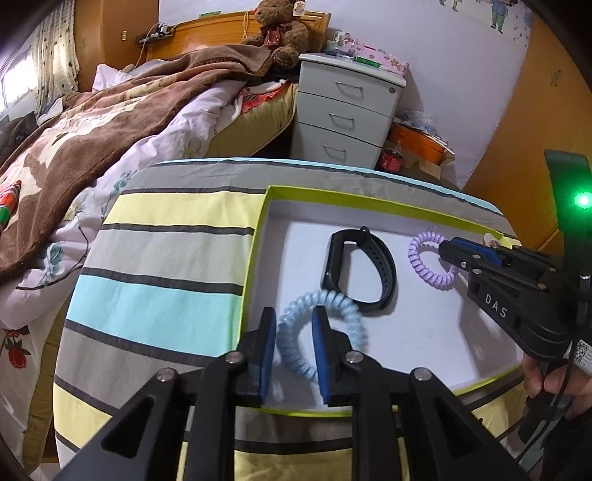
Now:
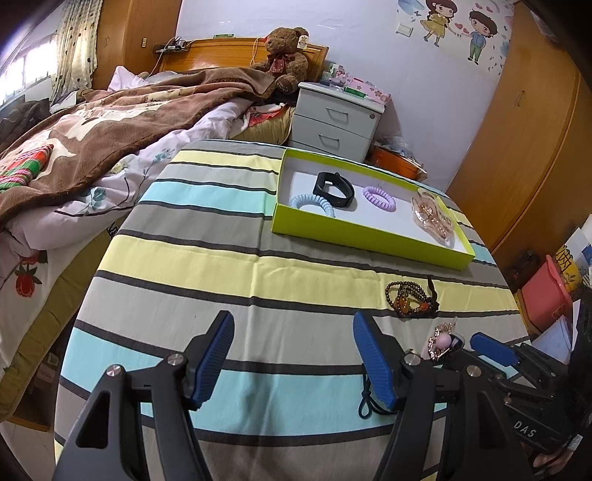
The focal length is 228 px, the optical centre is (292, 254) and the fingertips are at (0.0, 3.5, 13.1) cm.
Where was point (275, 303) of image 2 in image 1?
out of view
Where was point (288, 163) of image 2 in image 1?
[276, 208]
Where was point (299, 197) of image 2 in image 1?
[299, 303]
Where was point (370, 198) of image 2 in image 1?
[418, 266]
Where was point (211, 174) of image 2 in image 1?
[149, 251]
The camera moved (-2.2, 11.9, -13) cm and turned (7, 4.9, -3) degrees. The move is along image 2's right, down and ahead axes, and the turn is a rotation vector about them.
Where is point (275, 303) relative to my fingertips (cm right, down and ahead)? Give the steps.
In image 1: out of view, so can't triangulate
Depth ≈ 17.6 cm
Right of the camera = (x - centre x) · depth / focal length = (275 - 292) · 17.6 / 228 = -1.3 cm
Down from the camera = (y - centre y) · depth / focal length = (303 - 254) · 17.6 / 228 = 3.8 cm
From the fingertips = (right, down, depth) - fingertips = (-1.3, 3.8, 17.6) - (0.0, 3.5, 13.1) = (-1.3, 0.3, 4.5) cm
Between the fingers? no
